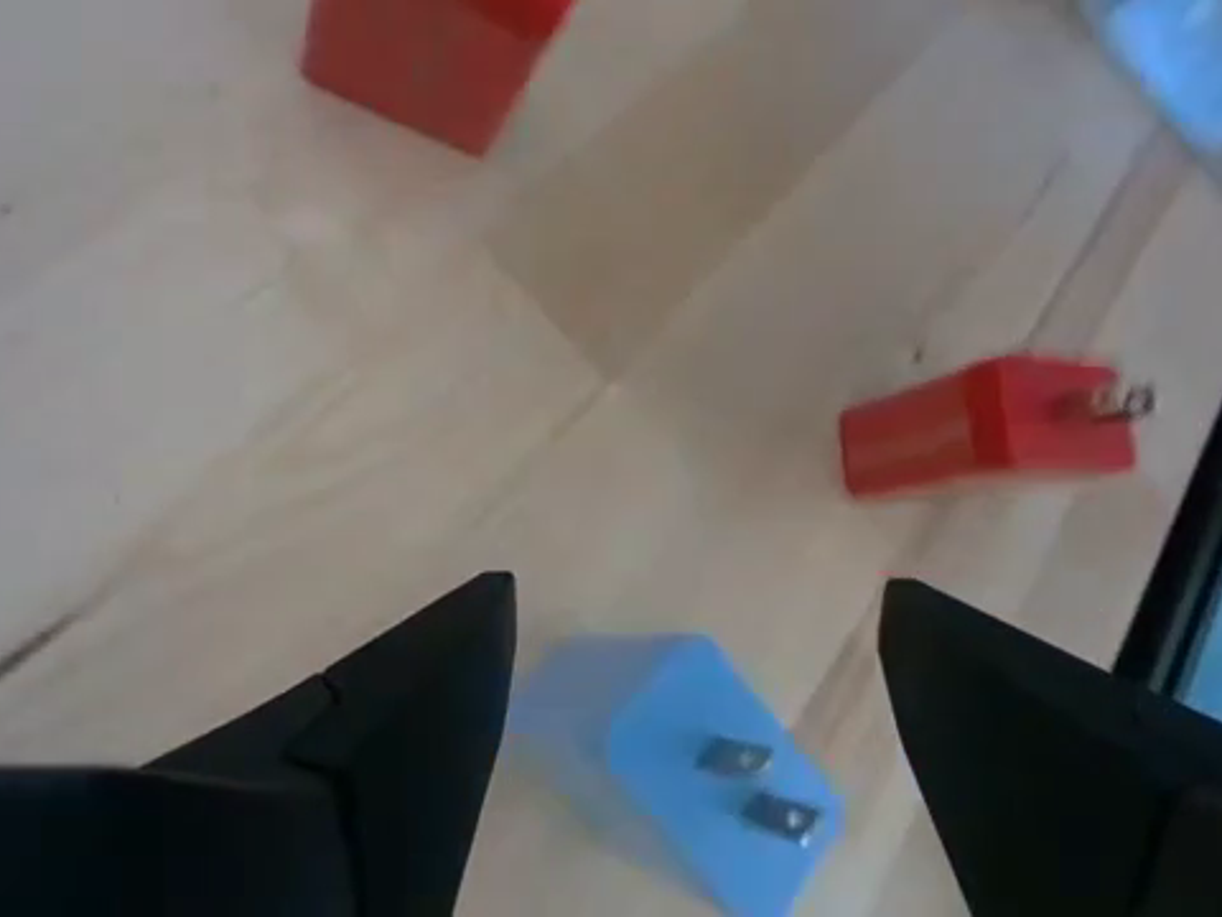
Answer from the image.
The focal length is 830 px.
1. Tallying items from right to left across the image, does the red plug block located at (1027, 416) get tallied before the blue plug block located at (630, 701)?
Yes.
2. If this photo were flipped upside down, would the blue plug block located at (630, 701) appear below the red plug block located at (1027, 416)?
No.
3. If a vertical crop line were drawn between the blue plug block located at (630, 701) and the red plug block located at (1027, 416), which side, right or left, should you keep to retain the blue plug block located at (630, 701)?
Left.
